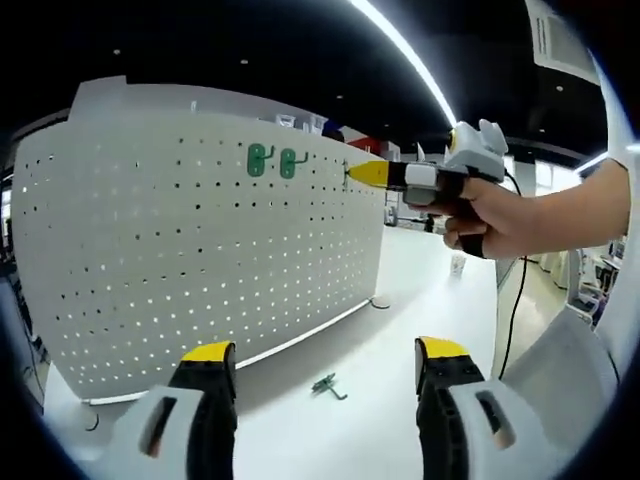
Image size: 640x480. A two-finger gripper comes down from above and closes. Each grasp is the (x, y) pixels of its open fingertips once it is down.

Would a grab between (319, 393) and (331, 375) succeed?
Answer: No

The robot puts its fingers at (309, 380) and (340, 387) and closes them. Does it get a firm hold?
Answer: Yes

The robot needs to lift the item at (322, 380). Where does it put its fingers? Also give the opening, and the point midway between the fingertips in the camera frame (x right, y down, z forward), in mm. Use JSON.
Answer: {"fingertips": [[316, 375], [332, 394]], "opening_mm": 45, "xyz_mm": [2, 210, 267]}

